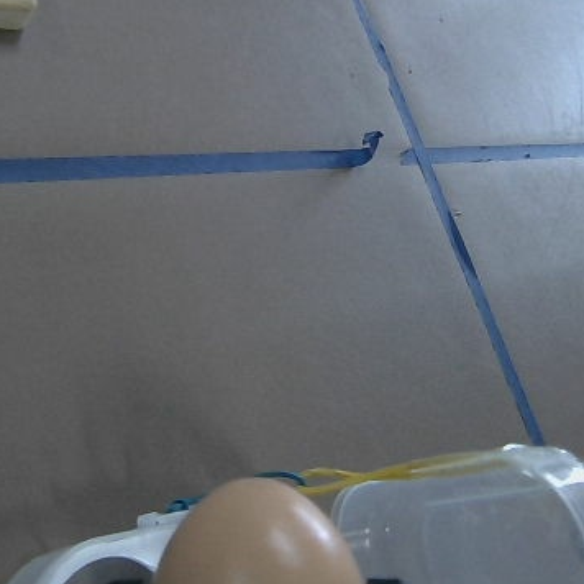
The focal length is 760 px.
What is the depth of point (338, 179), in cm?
39.2
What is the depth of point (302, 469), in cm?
30.4
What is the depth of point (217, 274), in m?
0.321
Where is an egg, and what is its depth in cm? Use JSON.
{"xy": [255, 542], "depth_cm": 15.0}
